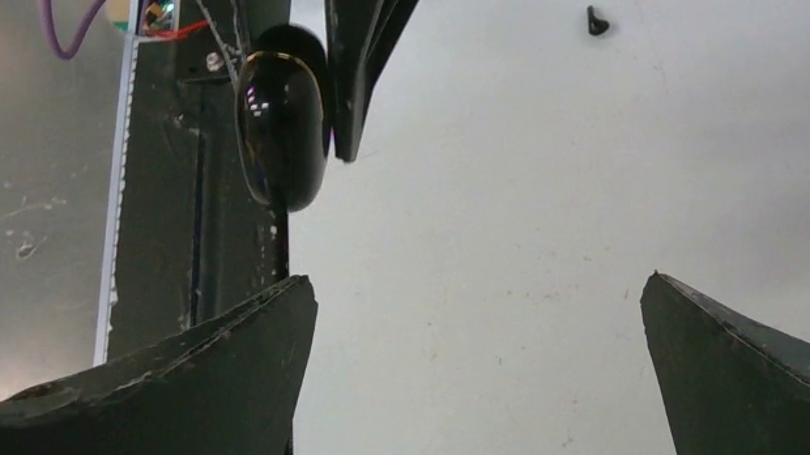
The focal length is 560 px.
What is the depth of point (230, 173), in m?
0.434
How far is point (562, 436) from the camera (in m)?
0.377
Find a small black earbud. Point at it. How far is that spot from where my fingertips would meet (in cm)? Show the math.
Where the fingertips would meet: at (478, 286), depth ≈ 14.9 cm
Small black earbud: at (285, 89), depth ≈ 15.1 cm
Ahead = object depth − fingertip depth = 15.1 − 14.9 = 0.2 cm
Right of the fingertips ≈ -5.2 cm
Down from the fingertips ≈ -5.3 cm
Straight-line distance = √(ahead² + right² + down²) = √(0.2² + (-5.2)² + (-5.3)²) = 7.4 cm
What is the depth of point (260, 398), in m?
0.112
